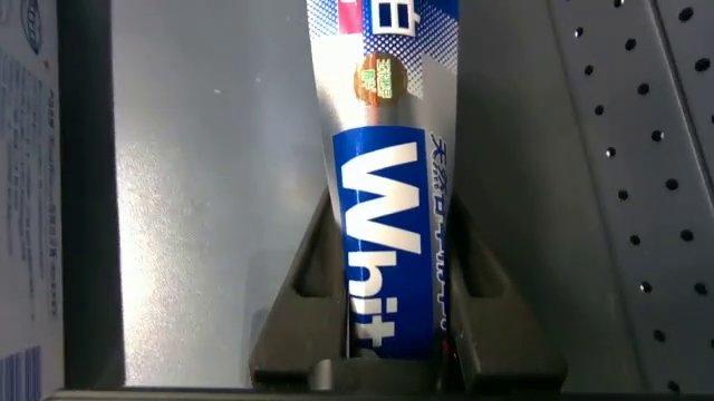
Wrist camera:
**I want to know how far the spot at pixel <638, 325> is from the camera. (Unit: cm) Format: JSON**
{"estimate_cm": 20.8}

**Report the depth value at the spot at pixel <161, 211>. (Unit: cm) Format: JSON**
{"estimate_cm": 14.2}

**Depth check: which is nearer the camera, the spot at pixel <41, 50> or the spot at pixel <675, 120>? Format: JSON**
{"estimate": "spot at pixel <41, 50>"}

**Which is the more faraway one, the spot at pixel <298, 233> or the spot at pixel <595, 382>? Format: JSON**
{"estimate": "spot at pixel <595, 382>"}

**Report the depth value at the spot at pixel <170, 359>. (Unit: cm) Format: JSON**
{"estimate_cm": 12.9}

